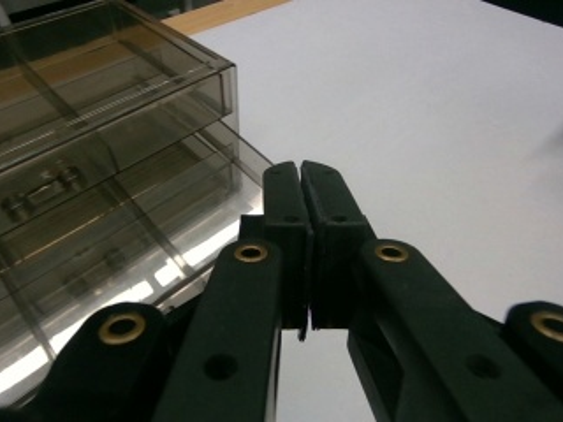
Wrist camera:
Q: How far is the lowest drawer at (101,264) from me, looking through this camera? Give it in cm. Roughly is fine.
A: Approximately 24cm.
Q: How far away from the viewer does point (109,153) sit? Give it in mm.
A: Roughly 190mm.
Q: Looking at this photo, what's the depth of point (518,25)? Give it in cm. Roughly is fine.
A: Its depth is about 49cm.
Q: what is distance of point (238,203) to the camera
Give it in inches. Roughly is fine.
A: It's roughly 11in from the lens.
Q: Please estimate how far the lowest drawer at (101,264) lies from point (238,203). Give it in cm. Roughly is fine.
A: 10cm or so.
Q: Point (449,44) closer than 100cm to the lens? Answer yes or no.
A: Yes
